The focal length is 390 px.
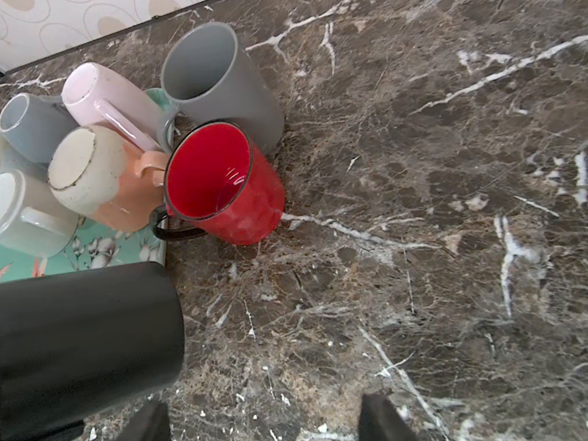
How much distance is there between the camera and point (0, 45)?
67.7cm

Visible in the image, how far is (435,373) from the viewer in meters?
0.299

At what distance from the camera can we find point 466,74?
36.1 cm

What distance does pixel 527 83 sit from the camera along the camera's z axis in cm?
34.0

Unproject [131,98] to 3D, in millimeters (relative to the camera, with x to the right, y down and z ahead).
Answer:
(-187, -132, 429)

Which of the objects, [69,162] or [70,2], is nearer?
[69,162]

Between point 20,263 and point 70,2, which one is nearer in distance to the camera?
point 20,263

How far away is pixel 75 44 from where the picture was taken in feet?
2.196

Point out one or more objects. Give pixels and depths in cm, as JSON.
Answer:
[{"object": "black mug", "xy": [80, 332], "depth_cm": 20.3}]

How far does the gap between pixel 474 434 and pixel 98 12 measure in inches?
28.12

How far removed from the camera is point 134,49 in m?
0.566

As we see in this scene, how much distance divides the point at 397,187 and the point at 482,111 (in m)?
0.094

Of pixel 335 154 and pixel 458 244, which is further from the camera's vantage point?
pixel 335 154

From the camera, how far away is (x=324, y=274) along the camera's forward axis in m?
0.352

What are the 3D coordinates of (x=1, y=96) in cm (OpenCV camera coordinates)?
(-55.2, -21.9, 68.3)

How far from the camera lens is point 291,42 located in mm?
453

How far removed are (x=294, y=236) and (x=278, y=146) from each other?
0.098m

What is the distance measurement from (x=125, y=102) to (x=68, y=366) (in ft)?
1.003
